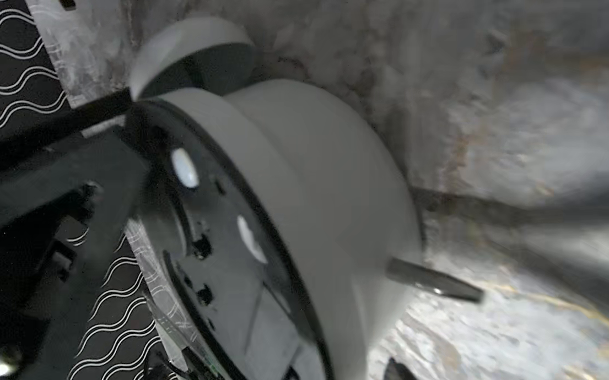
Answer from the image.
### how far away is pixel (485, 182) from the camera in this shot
That's 9.8 cm.

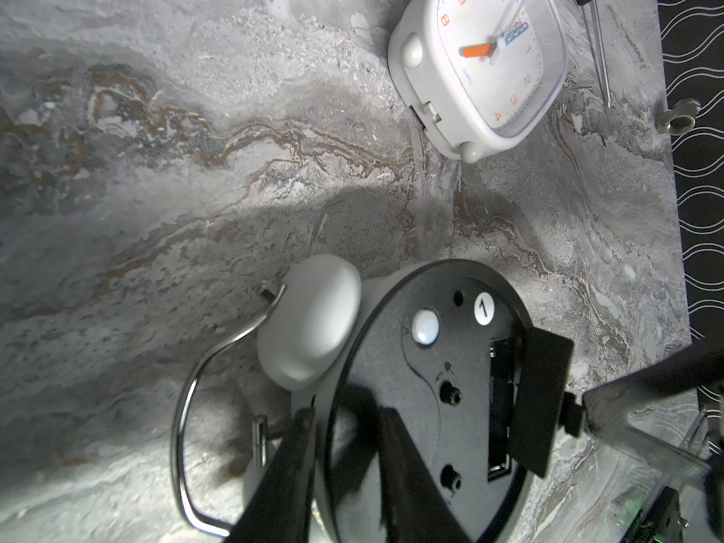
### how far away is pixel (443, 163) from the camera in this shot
That's 17.7 cm.

